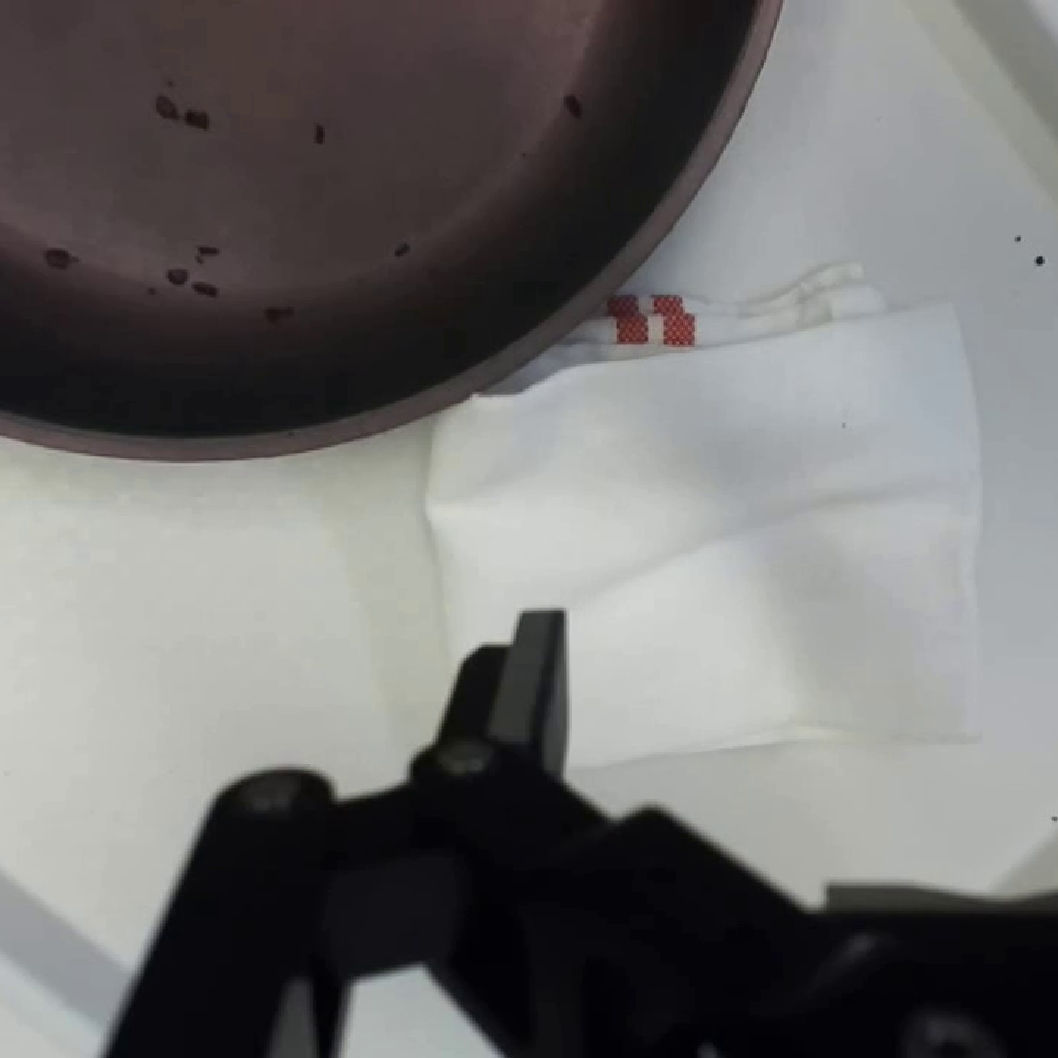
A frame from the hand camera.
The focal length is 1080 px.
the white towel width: 17.9 centimetres.
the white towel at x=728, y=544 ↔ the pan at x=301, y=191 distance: 17.1 centimetres.
